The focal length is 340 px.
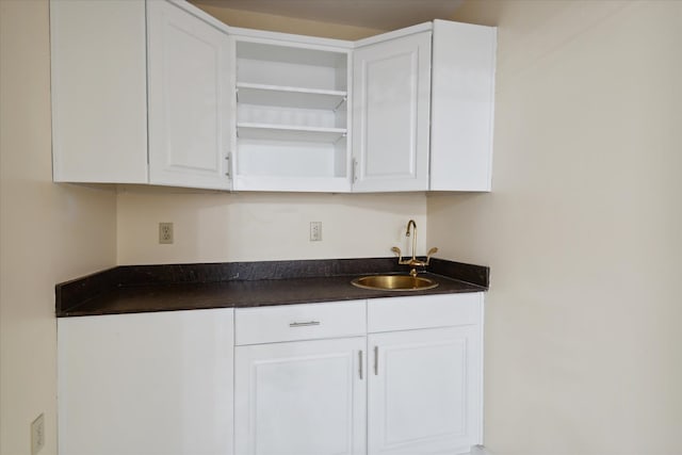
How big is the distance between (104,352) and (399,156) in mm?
1536

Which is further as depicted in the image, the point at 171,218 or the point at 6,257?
the point at 171,218

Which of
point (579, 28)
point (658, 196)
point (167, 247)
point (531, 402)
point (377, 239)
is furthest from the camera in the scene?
point (377, 239)

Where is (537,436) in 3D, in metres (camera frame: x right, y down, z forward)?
(0.83, 0.88, 1.42)

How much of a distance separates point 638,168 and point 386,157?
1.01 metres

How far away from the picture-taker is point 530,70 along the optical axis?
58.2 inches

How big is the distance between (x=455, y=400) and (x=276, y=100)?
1854 mm

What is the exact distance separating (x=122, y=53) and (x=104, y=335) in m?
1.10

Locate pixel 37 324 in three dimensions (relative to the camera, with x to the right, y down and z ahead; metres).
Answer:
(-1.04, 0.33, 1.16)

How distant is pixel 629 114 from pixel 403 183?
897mm

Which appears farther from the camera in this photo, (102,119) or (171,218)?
(171,218)

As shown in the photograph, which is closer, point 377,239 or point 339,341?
point 339,341

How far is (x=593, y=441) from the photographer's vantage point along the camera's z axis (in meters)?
1.19

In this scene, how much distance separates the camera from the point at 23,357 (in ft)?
3.56

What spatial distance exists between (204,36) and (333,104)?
2.42ft

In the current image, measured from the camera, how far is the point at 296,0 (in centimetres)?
184

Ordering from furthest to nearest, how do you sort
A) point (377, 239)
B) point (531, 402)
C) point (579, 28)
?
point (377, 239), point (531, 402), point (579, 28)

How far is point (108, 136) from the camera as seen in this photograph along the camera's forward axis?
1332 mm

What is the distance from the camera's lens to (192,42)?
1492 mm

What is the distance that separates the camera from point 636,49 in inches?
41.4

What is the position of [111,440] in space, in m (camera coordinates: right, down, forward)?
(-0.89, 0.83, 1.31)

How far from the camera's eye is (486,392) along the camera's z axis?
1.72 metres

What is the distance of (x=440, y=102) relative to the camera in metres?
1.65
